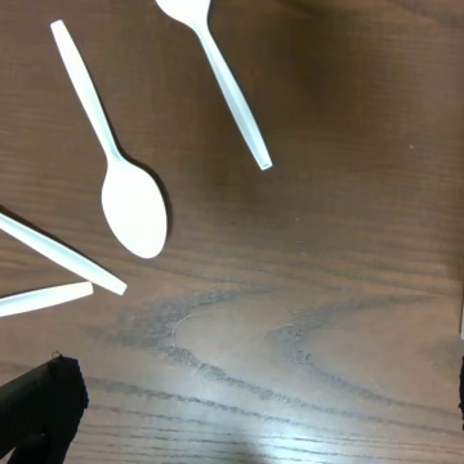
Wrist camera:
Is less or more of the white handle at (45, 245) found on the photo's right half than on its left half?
less
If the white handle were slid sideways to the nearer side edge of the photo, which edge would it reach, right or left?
left
